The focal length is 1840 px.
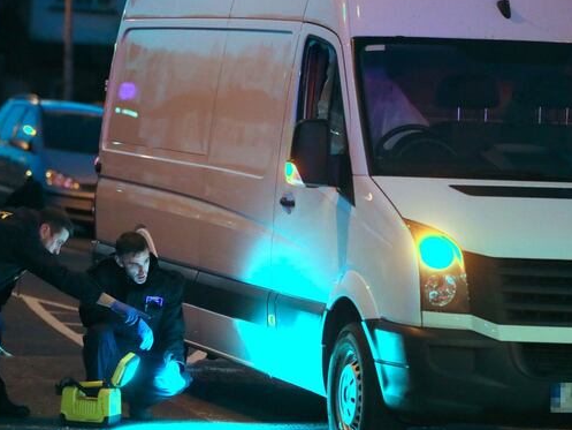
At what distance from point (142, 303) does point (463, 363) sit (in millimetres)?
2705

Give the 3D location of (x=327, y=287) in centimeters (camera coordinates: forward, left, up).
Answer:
(924, -21, -36)

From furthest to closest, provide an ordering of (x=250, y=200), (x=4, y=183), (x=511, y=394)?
(x=4, y=183)
(x=250, y=200)
(x=511, y=394)

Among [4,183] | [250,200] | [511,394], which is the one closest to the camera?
[511,394]

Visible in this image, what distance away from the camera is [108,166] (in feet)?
41.7

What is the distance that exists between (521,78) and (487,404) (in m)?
1.98

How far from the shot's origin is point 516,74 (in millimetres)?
9462

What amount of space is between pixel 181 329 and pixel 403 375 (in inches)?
98.5

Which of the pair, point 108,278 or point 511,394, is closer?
point 511,394

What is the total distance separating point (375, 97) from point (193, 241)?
2222 millimetres

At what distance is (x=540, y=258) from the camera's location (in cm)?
832

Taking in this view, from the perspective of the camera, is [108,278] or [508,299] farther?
[108,278]

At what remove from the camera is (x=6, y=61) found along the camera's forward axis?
57.2m

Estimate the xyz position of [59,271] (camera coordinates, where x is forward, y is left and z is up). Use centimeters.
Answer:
(922, 114, -28)

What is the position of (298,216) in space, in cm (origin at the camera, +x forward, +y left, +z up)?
(964, -7, -1)

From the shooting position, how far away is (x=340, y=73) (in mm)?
9375

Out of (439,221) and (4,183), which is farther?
(4,183)

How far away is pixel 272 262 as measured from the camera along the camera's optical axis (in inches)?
395

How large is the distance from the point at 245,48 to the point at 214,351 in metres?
1.78

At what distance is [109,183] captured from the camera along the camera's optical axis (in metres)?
12.6

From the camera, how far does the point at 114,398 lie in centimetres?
981

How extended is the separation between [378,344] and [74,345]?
17.6 feet

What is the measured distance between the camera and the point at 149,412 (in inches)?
408
